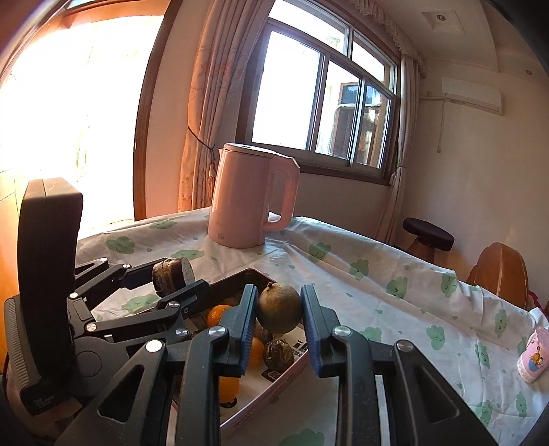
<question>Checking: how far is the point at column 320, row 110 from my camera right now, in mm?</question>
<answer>1335 millimeters</answer>
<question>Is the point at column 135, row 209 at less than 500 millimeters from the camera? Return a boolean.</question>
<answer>false</answer>
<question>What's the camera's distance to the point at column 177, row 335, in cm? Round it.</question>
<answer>10 centimeters</answer>
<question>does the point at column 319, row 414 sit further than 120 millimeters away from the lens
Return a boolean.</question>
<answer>true</answer>
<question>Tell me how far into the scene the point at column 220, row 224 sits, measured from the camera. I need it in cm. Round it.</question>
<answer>45 centimeters</answer>
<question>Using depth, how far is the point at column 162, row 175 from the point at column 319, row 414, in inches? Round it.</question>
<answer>43 inches</answer>
